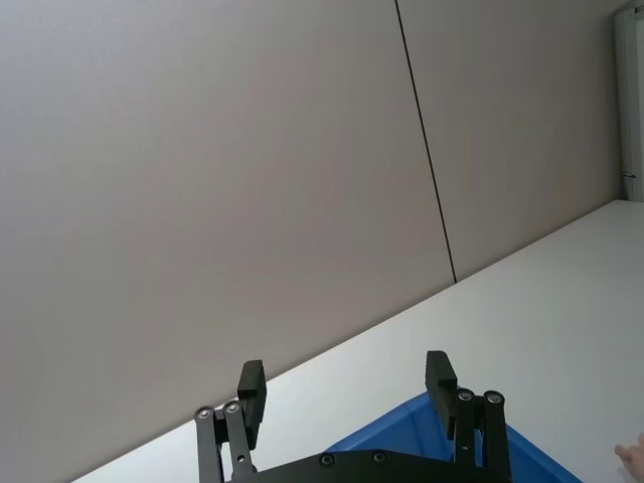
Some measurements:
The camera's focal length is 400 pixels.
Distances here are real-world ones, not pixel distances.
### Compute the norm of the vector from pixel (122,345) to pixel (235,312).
14.4 centimeters.

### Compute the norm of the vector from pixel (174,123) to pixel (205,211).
11.2 centimeters.

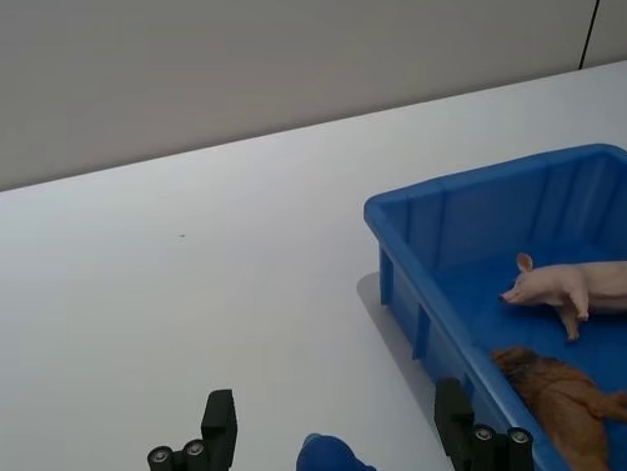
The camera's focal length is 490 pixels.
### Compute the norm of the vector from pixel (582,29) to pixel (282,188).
42.1 centimeters.

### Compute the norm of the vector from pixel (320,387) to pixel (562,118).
39.1 centimeters.

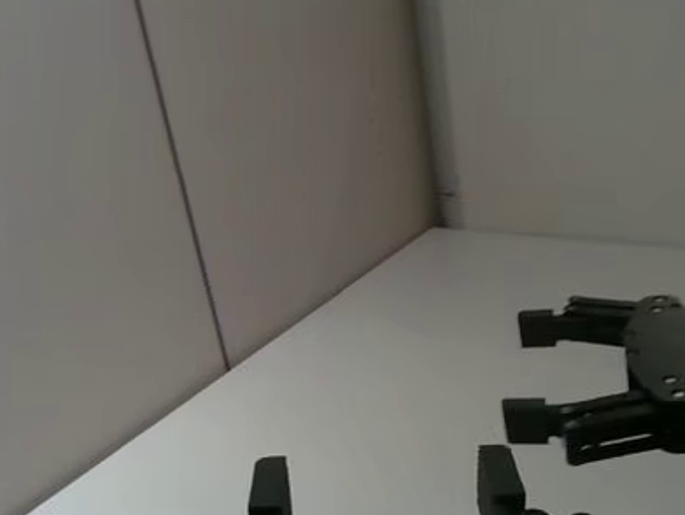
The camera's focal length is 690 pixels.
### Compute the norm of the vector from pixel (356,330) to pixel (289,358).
8.2 centimeters.

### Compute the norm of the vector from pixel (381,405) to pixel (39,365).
27.8 centimeters.

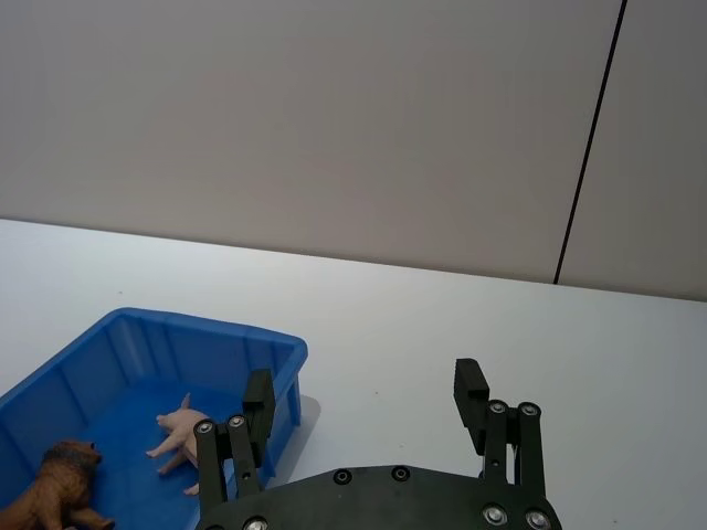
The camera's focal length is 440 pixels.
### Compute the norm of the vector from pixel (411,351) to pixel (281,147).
29.0 centimeters.

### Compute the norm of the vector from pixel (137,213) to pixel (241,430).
58.1 centimeters.

